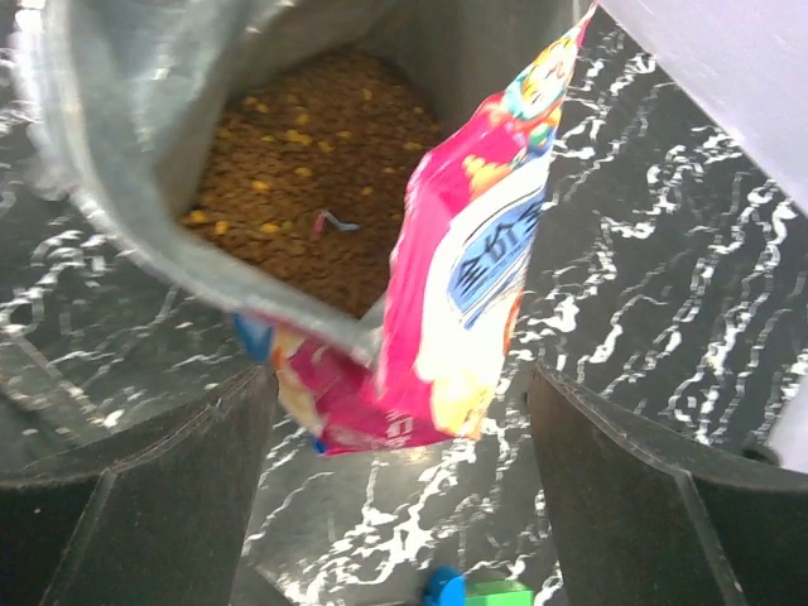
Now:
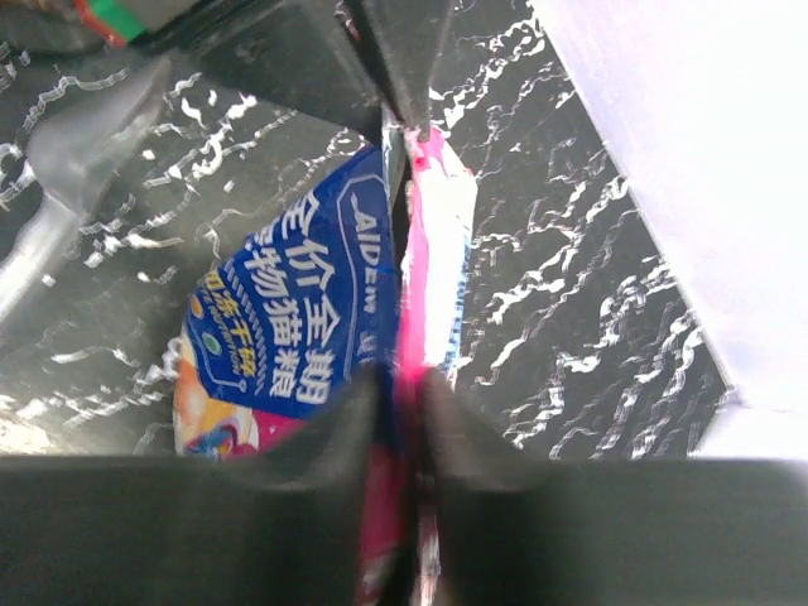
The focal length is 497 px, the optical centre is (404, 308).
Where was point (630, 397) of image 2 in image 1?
[708, 268]
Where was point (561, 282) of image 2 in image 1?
[592, 149]
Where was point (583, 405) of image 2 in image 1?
[646, 273]
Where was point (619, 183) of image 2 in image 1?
[645, 58]
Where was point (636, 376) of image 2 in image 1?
[711, 247]
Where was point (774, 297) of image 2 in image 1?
out of view
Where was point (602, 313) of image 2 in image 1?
[651, 180]
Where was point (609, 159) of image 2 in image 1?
[628, 37]
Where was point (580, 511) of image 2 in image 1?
on the gripper
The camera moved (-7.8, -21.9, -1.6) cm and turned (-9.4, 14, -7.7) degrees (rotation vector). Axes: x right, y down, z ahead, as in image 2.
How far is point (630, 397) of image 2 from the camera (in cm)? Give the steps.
Same point in image 1: (708, 268)
Lens distortion: small
Without the rotation = (708, 268) rotated by (9.4, -14, 7.7) degrees = (572, 223)
Disparity in y = 223 - 397 = -174 px
Pixels from centre = 223 - 308 = -85 px
Depth = (focal length · move down - pixels from centre · move ahead) / disparity = (497 · (-21.9) - (-85) · (-1.6)) / (-174) = (-10884.3 - 136) / (-174) = -11020.3 / (-174) = 63.3 cm
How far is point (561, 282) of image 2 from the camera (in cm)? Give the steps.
Same point in image 1: (592, 149)
Lens distortion: small
Without the rotation = (592, 149) rotated by (9.4, -14, 7.7) degrees = (494, 87)
Disparity in y = 87 - 282 = -195 px
Pixels from centre = 87 - 308 = -221 px
Depth = (focal length · move down - pixels from centre · move ahead) / disparity = (497 · (-21.9) - (-221) · (-1.6)) / (-195) = (-10884.3 - 353.6) / (-195) = -11237.9 / (-195) = 57.6 cm
